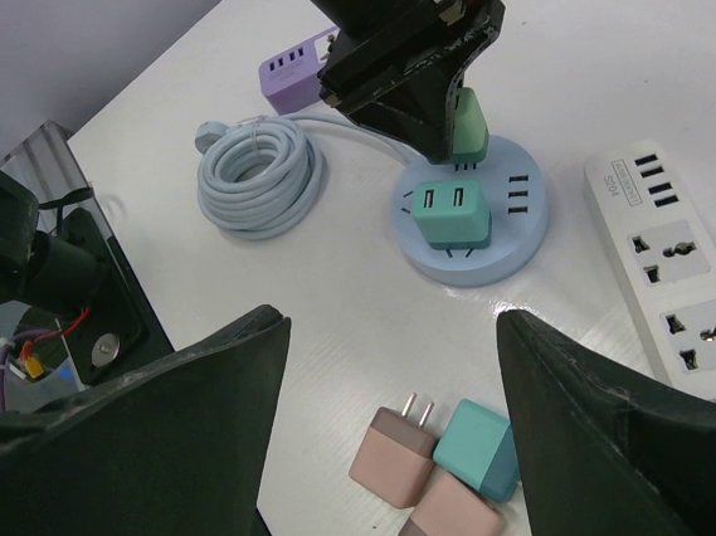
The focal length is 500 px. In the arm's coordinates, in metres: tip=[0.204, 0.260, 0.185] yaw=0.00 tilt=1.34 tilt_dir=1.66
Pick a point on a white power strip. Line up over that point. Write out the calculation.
White power strip: pixel (702, 342)
Spot straight below the gripper: (489, 403)
Error right in the picture ≈ 0.114 m
Error up in the picture ≈ 0.022 m
Picture right, in the arm's axes = (cos(yaw), sin(yaw)) = (cos(0.00), sin(0.00)) = (1.000, 0.000)
Picture up, in the arm's axes = (-sin(yaw), cos(yaw)) = (0.000, 1.000)
Move = error right × picture right + error up × picture up = 0.114 × (1.000, 0.000) + 0.022 × (0.000, 1.000) = (0.114, 0.022) m
Target = tip + move = (0.204, 0.260) + (0.114, 0.022) = (0.318, 0.282) m
Distance to move = √(0.114² + 0.022²) = 0.116 m
Lined up before moving (within 0.02 m)? 0.116 ≥ 0.02, so no
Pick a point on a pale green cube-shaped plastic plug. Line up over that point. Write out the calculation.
Pale green cube-shaped plastic plug: pixel (451, 213)
Spot straight below the gripper: (489, 403)
Error right in the picture ≈ -0.004 m
Error up in the picture ≈ 0.096 m
Picture right, in the arm's axes = (cos(yaw), sin(yaw)) = (cos(0.00), sin(0.00)) = (1.000, 0.000)
Picture up, in the arm's axes = (-sin(yaw), cos(yaw)) = (0.000, 1.000)
Move = error right × picture right + error up × picture up = -0.004 × (1.000, 0.000) + 0.096 × (0.000, 1.000) = (-0.004, 0.096) m
Target = tip + move = (0.204, 0.260) + (-0.004, 0.096) = (0.200, 0.356) m
Distance to move = √((-0.004)² + 0.096²) = 0.096 m
Lined up before moving (within 0.02 m)? 0.096 ≥ 0.02, so no
